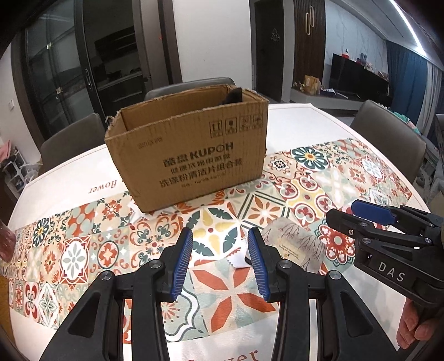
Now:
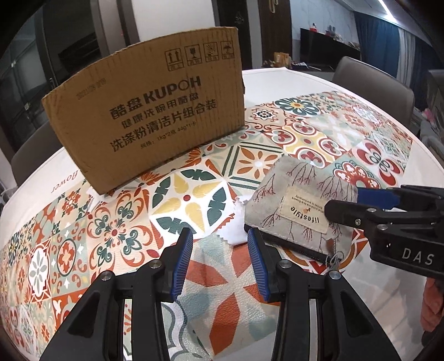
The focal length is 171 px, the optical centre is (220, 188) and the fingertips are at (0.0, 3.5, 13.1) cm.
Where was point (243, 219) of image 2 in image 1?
[245, 252]
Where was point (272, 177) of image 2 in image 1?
[269, 230]
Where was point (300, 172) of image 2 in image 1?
[288, 230]
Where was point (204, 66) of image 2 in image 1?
[237, 135]
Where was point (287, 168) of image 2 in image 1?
[280, 226]
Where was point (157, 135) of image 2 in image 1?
[195, 180]
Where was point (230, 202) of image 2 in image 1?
[239, 239]
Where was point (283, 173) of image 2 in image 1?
[276, 229]
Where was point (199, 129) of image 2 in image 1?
[226, 178]
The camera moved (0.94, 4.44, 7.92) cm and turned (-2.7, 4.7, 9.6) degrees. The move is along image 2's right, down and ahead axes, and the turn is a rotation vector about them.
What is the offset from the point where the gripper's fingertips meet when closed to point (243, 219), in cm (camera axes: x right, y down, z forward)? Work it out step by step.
In image 1: (245, 252)
Lens distortion: too large to triangulate
Estimated depth ≈ 14.9 cm
Right of the camera = (x − centre x) × depth ÷ focal length = (243 − 220) × 14.9 ÷ 171 = 2.0 cm
Down from the camera = (y − centre y) × depth ÷ focal length = (219 − 188) × 14.9 ÷ 171 = 2.7 cm
From the fingertips = (right, down, depth) − fingertips = (2.0, 2.7, 14.9) − (0.0, 3.5, 13.1) = (2.0, -0.8, 1.8) cm
If I closed now, would that point be between the fingertips? no
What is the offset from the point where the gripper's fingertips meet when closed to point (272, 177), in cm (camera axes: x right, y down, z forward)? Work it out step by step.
In image 1: (269, 230)
Lens distortion: too large to triangulate
Estimated depth ≈ 14.2 cm
Right of the camera ≈ 4.5 cm
Down from the camera ≈ -1.0 cm
From the fingertips = (right, down, depth) − fingertips = (4.5, -1.0, 14.2) − (0.0, 3.5, 13.1) = (4.5, -4.5, 1.1) cm
If I closed now, would that point be between the fingertips? no
